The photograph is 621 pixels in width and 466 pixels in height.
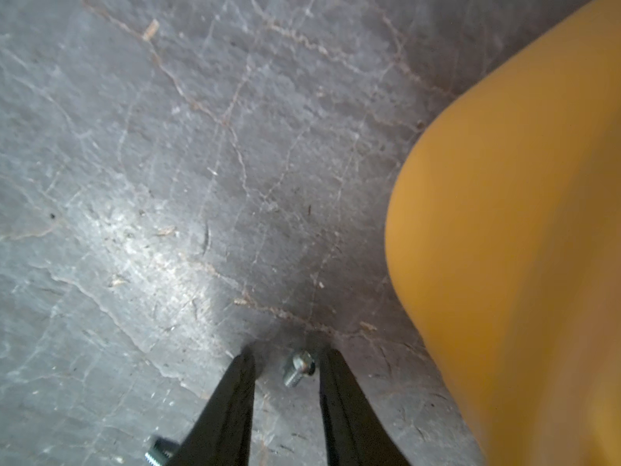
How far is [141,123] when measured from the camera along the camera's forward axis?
2.85 inches

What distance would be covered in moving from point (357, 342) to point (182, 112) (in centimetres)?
9.4

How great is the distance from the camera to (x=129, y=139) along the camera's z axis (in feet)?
0.239

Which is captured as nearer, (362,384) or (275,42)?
(275,42)

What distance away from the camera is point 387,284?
95 mm

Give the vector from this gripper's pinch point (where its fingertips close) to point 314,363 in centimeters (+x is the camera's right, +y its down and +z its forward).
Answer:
(0.9, -0.3, 0.3)

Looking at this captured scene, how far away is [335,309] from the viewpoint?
0.314ft

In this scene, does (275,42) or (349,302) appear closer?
(275,42)

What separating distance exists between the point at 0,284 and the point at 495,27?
0.563ft

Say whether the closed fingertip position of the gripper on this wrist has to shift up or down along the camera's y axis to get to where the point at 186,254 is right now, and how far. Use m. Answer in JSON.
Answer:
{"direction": "up", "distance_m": 0.042}

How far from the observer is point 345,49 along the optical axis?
0.074m

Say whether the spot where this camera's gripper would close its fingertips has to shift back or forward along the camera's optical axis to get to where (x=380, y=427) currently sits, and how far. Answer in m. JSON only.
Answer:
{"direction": "back", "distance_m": 0.029}

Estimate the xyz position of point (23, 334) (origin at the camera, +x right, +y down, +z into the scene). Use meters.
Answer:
(-0.102, 0.034, 0.085)

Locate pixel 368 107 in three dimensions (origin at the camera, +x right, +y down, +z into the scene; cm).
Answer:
(1.7, -3.5, 7.9)

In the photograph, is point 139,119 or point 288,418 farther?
point 288,418

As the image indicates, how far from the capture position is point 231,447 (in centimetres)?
7.1

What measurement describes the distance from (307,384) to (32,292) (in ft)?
0.335

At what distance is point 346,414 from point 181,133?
0.088 metres

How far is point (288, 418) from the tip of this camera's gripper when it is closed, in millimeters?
24

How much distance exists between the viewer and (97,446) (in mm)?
100

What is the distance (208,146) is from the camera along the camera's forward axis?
0.076 metres

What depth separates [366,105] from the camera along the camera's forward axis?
0.079 metres

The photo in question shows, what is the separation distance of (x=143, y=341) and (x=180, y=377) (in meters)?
0.019

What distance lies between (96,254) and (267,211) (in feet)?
0.191

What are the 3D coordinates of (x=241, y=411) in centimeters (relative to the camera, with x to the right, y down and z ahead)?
(-2.2, 5.3, 8.3)
